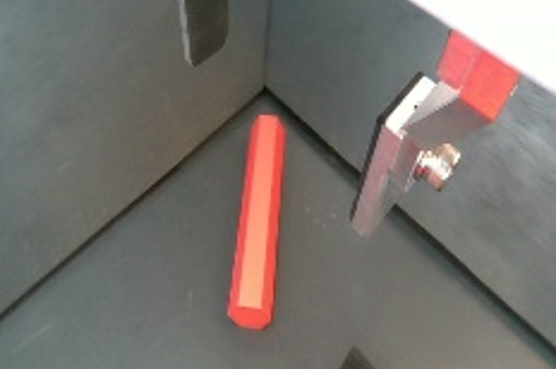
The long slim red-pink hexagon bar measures 0.033 meters across.
